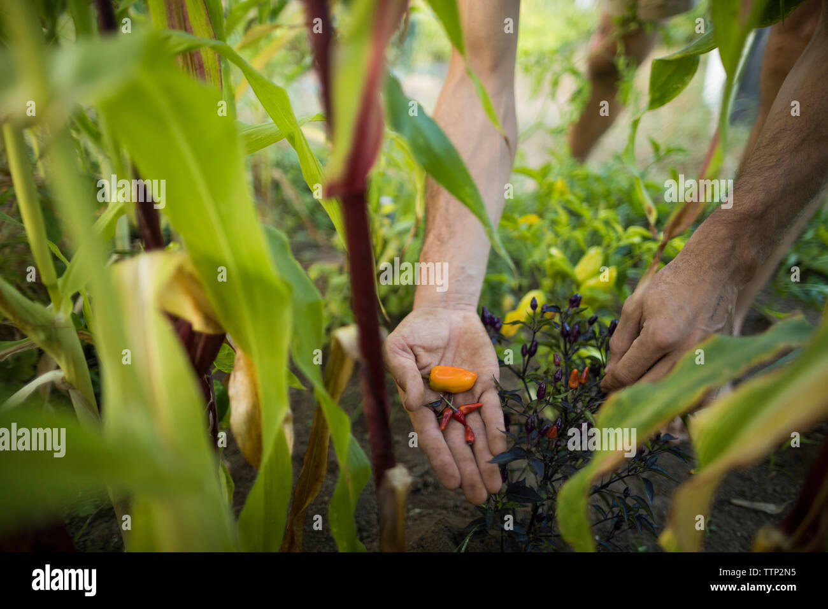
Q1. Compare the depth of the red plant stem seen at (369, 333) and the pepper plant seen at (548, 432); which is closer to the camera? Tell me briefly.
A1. the red plant stem

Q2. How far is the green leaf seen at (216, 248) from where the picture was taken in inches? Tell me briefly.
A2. Maybe 13.5 in.

